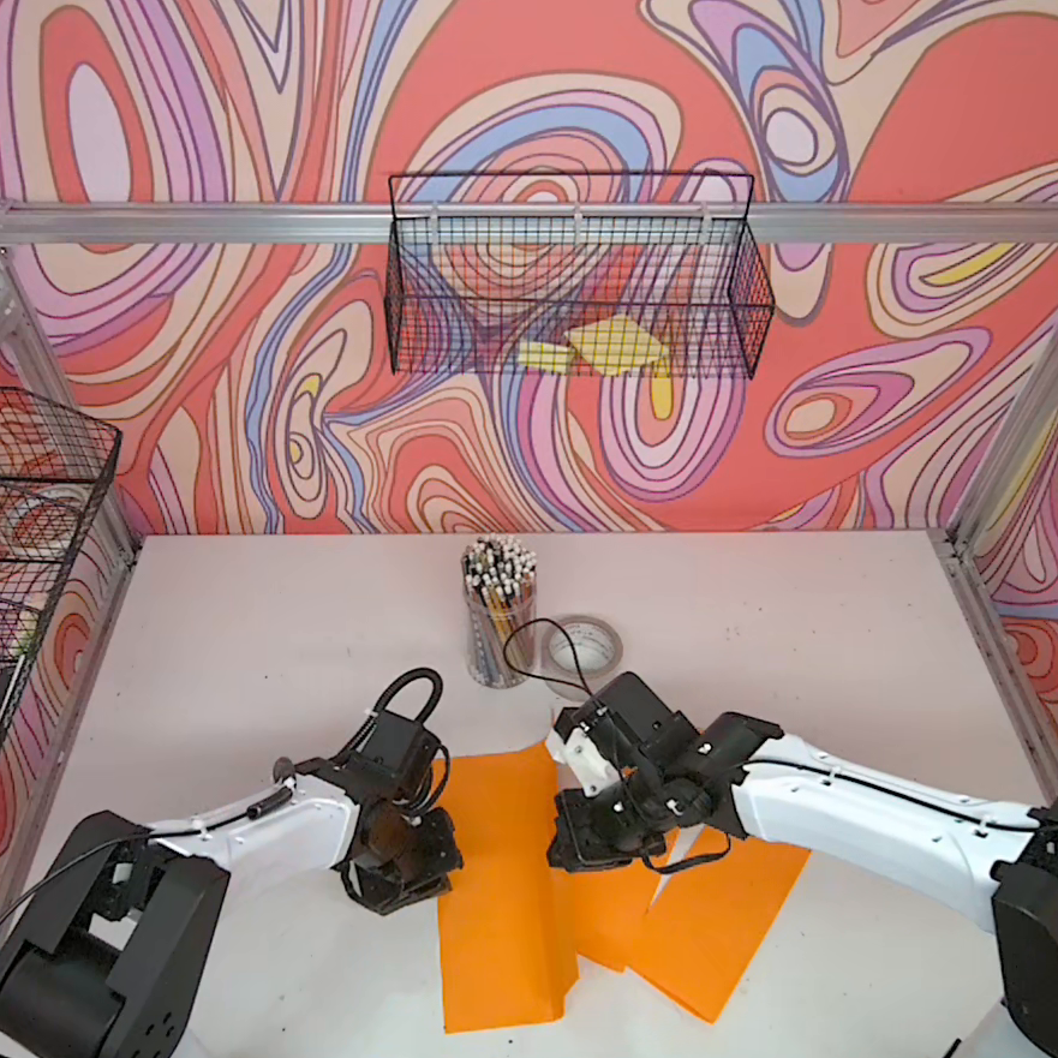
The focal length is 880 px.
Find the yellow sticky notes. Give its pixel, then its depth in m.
(619, 345), 0.934 m
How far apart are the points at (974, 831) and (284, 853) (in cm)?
42.0
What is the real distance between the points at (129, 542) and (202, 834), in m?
0.837
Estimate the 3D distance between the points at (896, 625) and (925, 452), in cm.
24.1
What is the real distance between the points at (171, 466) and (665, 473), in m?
0.665
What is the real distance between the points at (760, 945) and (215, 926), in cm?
59.3
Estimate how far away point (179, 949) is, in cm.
45.8
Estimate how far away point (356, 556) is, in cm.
125.5
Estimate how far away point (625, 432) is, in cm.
115.2
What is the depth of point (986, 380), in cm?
109.1
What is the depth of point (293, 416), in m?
1.122
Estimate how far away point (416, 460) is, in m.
1.173
